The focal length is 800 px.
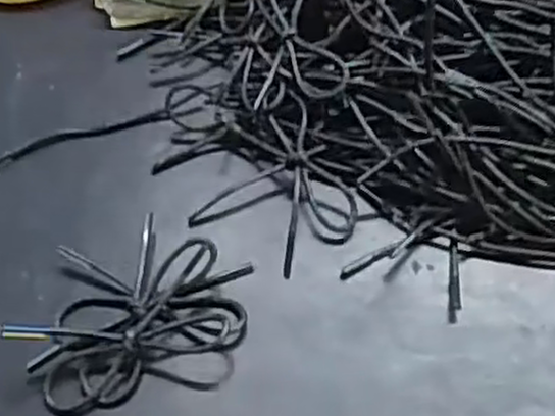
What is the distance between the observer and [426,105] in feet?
1.102

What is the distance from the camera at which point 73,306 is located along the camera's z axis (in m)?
0.313

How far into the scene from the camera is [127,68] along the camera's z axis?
0.384 meters

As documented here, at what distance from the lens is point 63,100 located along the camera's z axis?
0.376 metres

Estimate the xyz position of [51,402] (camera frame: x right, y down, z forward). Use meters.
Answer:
(-0.083, 0.072, 0.291)

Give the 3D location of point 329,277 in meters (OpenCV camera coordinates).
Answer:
(0.021, 0.029, 0.325)

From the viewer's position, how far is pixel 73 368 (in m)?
0.296

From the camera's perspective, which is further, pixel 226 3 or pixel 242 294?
pixel 226 3

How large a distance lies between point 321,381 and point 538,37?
18.4 cm

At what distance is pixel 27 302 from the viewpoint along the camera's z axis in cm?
31.4

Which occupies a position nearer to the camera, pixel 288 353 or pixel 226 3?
pixel 288 353

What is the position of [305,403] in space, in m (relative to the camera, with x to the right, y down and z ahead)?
(0.011, 0.074, 0.295)

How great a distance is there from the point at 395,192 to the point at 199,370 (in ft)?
0.373

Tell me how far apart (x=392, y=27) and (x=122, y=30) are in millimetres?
134

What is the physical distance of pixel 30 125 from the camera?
0.369 metres

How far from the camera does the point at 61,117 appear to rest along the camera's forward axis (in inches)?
14.61

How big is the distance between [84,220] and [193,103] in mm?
71

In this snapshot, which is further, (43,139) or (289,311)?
(43,139)

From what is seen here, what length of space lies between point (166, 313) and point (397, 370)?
0.299 feet

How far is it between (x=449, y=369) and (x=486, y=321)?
0.027m

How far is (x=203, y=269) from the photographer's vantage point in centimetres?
31.0
